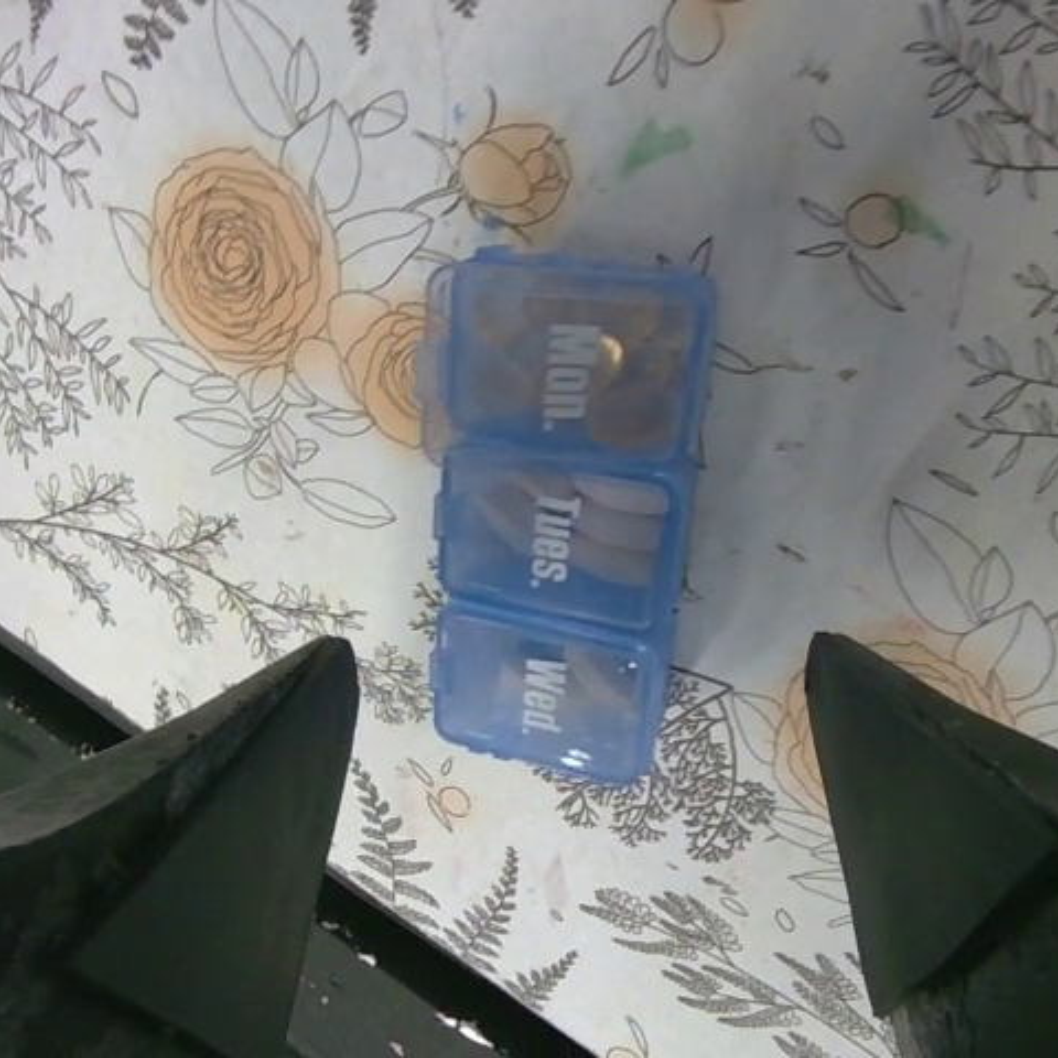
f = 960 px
Q1. Before I do anything, I need to know how wide the pill box at pixel 565,362 is.
1) 0.075 metres
2) 0.041 metres
A1. 2

Q2. Give me the depth of the pill box at pixel 565,362.
1) 0.141 metres
2) 0.096 metres
3) 0.208 metres
4) 0.065 metres
A2. 1

Q3. Determine the length of the pill box at pixel 565,362.
1) 0.083 metres
2) 0.135 metres
A3. 1

